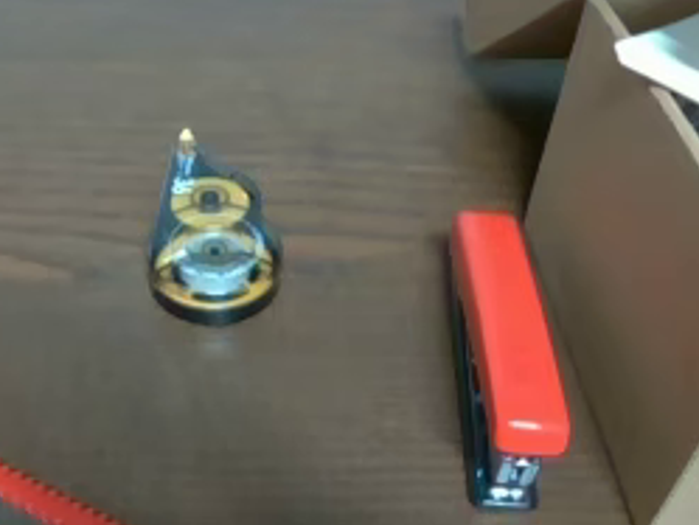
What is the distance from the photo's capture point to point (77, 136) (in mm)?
370

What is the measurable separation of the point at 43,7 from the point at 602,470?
0.337 m

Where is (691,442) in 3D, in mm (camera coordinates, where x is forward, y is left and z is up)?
(236, -85, -45)

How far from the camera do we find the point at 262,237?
1.052ft

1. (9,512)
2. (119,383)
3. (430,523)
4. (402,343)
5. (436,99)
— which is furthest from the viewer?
(436,99)

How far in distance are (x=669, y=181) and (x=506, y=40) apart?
0.126 m

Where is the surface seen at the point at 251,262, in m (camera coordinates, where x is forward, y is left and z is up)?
(0.311, 0.034, 0.000)

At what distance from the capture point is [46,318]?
0.982ft

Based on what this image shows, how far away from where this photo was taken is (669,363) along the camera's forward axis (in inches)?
9.81

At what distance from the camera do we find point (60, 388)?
280mm

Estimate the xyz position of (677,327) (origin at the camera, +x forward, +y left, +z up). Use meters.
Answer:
(0.243, -0.084, -0.016)

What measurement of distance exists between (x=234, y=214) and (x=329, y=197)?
0.154 ft

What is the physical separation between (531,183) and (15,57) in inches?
9.41

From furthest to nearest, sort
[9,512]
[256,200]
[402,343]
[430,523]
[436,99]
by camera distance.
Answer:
[436,99] → [256,200] → [402,343] → [430,523] → [9,512]

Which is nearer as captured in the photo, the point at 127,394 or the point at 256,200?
the point at 127,394

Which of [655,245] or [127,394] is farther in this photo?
[127,394]

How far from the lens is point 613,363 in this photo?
28.6cm

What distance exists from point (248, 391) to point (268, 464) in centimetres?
2.7

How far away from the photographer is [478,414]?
264mm

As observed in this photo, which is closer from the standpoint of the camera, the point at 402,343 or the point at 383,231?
the point at 402,343

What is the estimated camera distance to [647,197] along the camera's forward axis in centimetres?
25.7

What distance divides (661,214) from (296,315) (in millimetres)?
123

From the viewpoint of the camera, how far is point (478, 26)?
0.381 meters
